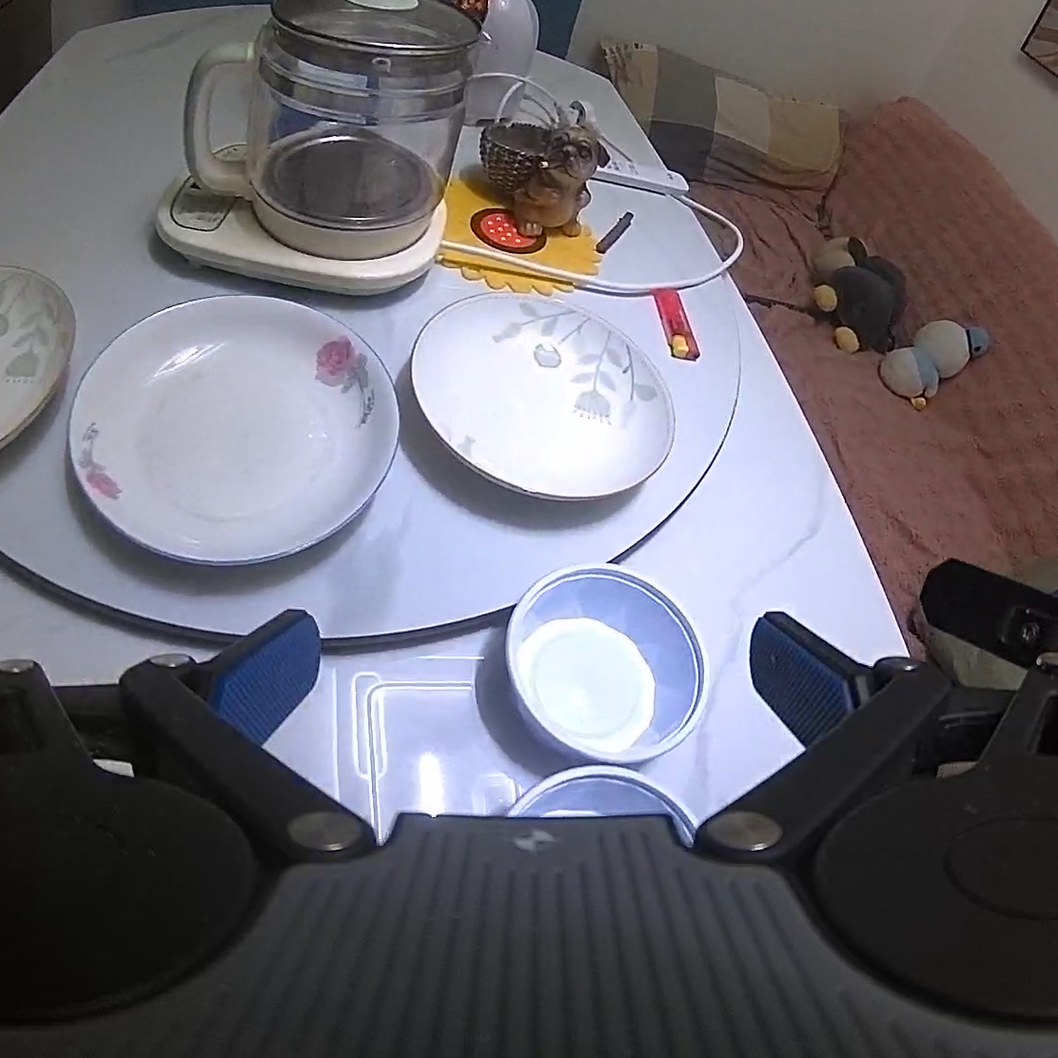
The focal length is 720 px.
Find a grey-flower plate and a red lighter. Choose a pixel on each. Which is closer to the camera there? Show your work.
Grey-flower plate: at (542, 399), depth ≈ 51.5 cm
Red lighter: at (676, 323), depth ≈ 62.2 cm
Compare the depths: 51.5 < 62.2
Closer to the camera: grey-flower plate
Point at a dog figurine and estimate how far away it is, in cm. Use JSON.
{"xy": [547, 171], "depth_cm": 59.1}
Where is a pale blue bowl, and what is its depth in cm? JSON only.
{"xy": [604, 674], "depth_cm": 42.0}
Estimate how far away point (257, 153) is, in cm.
44.6
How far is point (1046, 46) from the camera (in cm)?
130.2
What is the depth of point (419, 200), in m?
0.495
